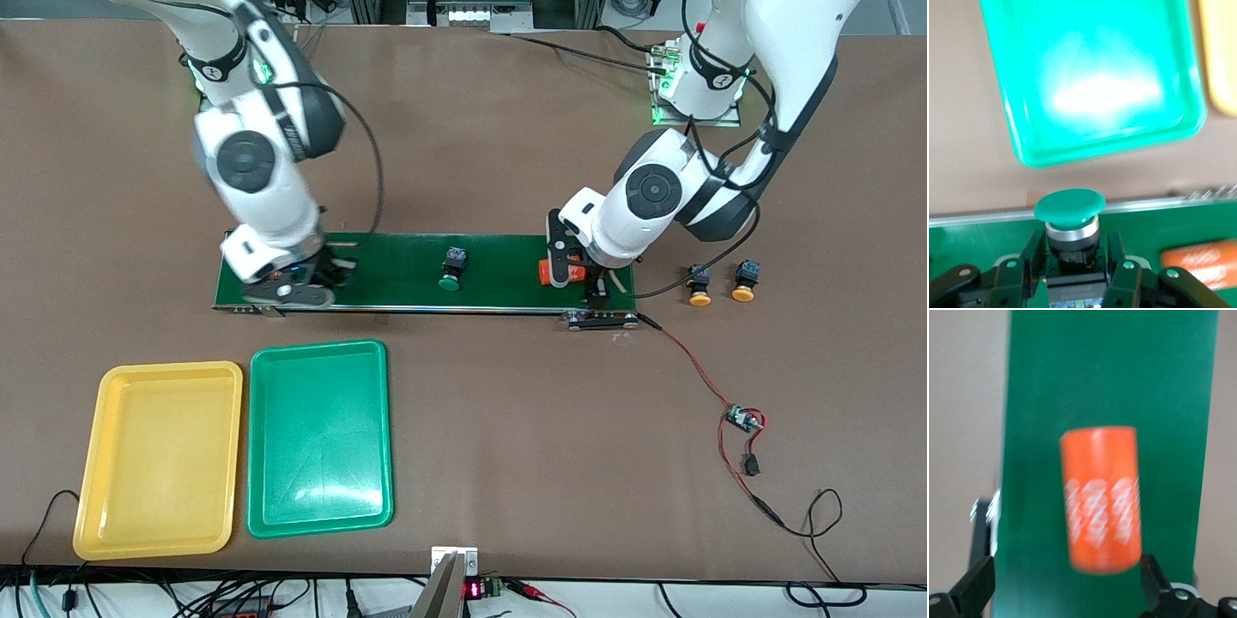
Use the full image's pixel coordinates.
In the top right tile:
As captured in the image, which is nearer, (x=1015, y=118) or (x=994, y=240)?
(x=994, y=240)

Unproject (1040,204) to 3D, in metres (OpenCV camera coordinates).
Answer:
(-0.024, 0.028, 0.139)

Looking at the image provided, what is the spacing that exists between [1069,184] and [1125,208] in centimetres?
10.0

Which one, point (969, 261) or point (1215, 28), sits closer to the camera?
point (969, 261)

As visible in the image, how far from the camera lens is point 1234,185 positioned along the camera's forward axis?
1.109 feet

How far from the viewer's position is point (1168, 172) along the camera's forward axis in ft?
1.123

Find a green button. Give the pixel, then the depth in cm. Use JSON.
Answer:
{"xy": [1070, 214], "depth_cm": 12.4}

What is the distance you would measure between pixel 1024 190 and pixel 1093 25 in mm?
246

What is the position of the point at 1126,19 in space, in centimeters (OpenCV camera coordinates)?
(5.8, -17.9, 32.8)

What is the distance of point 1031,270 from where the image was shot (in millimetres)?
126

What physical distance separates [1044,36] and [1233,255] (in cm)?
36.0

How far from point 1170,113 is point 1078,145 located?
13.1 cm

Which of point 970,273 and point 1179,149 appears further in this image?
point 1179,149

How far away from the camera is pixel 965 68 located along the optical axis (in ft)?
1.136

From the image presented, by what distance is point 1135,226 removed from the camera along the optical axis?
28.1cm

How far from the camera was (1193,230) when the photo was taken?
0.278 metres

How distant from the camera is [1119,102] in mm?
337

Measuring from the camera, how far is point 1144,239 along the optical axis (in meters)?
0.282
